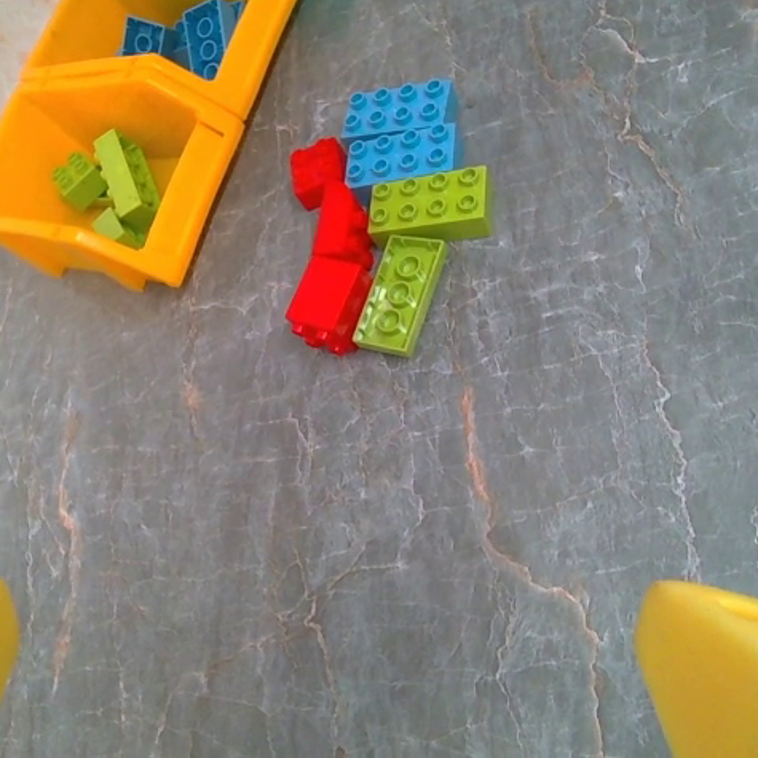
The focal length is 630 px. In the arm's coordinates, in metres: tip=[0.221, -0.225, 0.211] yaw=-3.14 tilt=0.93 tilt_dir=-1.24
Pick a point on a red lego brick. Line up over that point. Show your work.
Red lego brick: pixel (318, 163)
Going straight down, the gripper lands at: (526, 632)
Offset right in the image ≈ -0.081 m
Offset up in the image ≈ 0.259 m
Image right, in the arm's axes = (cos(yaw), sin(yaw)) = (cos(-3.14), sin(-3.14)) = (-1.000, -0.002)
Image up, in the arm's axes = (-sin(yaw), cos(yaw)) = (0.002, -1.000)
Move = offset right · image right + offset up · image up = -0.081 · (-1.000, -0.002) + 0.259 · (0.002, -1.000) = (0.082, -0.259) m
Target = tip + move = (0.221, -0.225) + (0.082, -0.259) = (0.303, -0.484) m
Distance to move = √(0.082² + (-0.259)²) = 0.272 m
Lined up before the move (within 0.02 m)? 0.272 ≥ 0.02, so no
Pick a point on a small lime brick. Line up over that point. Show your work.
Small lime brick: pixel (410, 267)
Going straight down, the gripper lands at: (526, 632)
Offset right in the image ≈ -0.034 m
Offset up in the image ≈ 0.183 m
Image right, in the arm's axes = (cos(yaw), sin(yaw)) = (cos(-3.14), sin(-3.14)) = (-1.000, -0.002)
Image up, in the arm's axes = (-sin(yaw), cos(yaw)) = (0.002, -1.000)
Move = offset right · image right + offset up · image up = -0.034 · (-1.000, -0.002) + 0.183 · (0.002, -1.000) = (0.034, -0.183) m
Target = tip + move = (0.221, -0.225) + (0.034, -0.183) = (0.255, -0.408) m
Distance to move = √(0.034² + (-0.183)²) = 0.186 m
Lined up before the move (within 0.02 m)? 0.186 ≥ 0.02, so no
